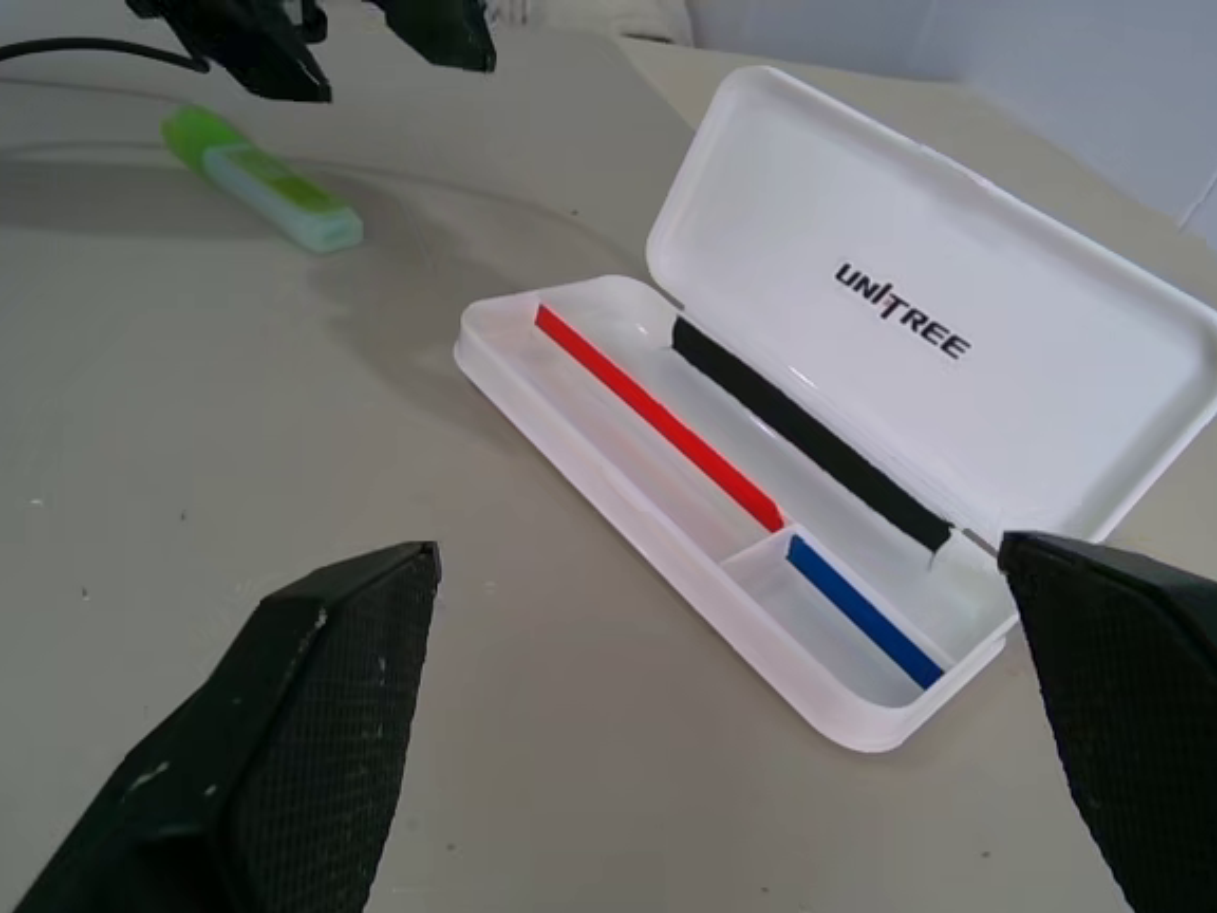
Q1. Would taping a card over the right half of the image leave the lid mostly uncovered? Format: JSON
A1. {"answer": "no"}

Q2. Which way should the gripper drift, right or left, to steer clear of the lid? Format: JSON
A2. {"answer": "left"}

